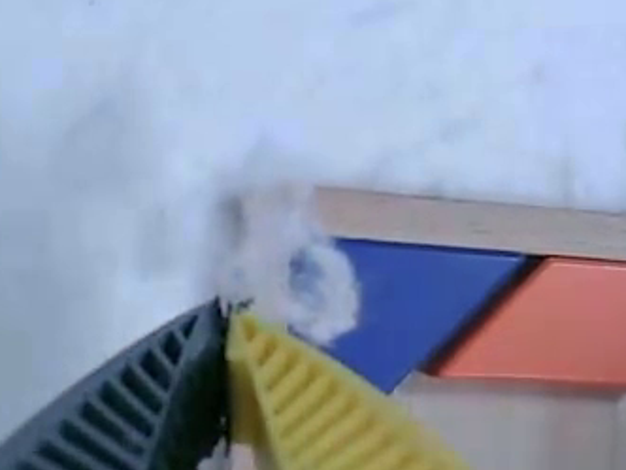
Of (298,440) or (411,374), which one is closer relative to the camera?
(298,440)

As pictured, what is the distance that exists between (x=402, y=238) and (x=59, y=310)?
0.206ft

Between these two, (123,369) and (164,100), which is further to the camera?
(164,100)

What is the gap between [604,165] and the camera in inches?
6.92

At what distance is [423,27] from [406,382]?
2.69 inches

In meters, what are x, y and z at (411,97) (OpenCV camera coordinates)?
(0.019, -0.027, 0.167)

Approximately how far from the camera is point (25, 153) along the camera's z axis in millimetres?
149

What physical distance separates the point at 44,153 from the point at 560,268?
9.7 cm

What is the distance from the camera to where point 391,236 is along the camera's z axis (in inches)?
6.26

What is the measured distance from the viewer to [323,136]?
162mm

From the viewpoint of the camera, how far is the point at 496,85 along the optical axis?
17.1 cm

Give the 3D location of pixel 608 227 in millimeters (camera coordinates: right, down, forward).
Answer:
(57, -2, 171)

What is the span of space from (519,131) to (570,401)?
0.05 meters

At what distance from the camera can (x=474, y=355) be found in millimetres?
161

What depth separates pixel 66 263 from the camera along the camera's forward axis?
0.15 m

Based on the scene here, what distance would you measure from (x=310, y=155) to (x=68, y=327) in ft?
0.18

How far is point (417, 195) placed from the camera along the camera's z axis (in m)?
0.16

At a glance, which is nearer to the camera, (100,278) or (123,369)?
(123,369)

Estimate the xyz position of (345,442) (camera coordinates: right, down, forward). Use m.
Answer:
(0.004, 0.023, 0.100)

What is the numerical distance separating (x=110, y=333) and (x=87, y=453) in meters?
0.05

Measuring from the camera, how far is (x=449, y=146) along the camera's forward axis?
0.17 metres
